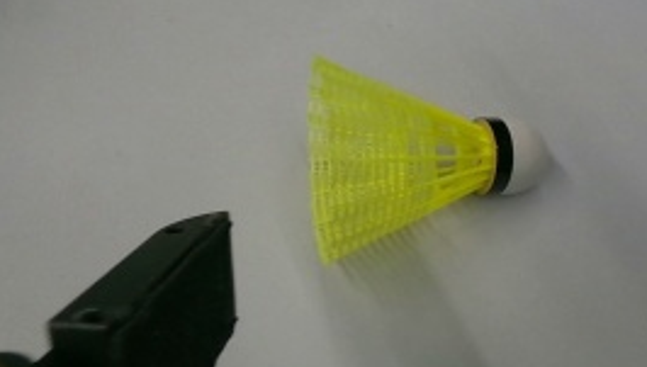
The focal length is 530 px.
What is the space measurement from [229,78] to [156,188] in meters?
0.057

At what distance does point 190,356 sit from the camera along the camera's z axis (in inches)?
3.18

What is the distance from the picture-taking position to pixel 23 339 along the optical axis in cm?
19.8

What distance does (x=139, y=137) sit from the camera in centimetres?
23.2

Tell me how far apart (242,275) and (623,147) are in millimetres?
148

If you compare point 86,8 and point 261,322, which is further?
point 86,8

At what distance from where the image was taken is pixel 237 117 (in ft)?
0.742

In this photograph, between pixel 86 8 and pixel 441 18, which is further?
pixel 86 8

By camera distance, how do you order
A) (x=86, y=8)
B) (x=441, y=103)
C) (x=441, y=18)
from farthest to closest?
(x=86, y=8)
(x=441, y=18)
(x=441, y=103)

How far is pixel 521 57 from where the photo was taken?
0.213 metres

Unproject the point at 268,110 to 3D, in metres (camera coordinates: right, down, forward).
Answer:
(-0.022, -0.030, 0.225)

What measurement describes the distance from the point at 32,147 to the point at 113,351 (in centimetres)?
20.4

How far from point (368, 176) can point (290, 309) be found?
5.8cm

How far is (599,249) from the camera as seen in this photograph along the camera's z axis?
0.168 meters

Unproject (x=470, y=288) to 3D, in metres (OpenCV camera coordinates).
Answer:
(0.049, 0.035, 0.172)

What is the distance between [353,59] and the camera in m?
0.229

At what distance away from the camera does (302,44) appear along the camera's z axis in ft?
0.785

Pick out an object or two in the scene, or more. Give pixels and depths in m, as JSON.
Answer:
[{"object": "yellow shuttlecock", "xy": [402, 159], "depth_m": 0.156}]
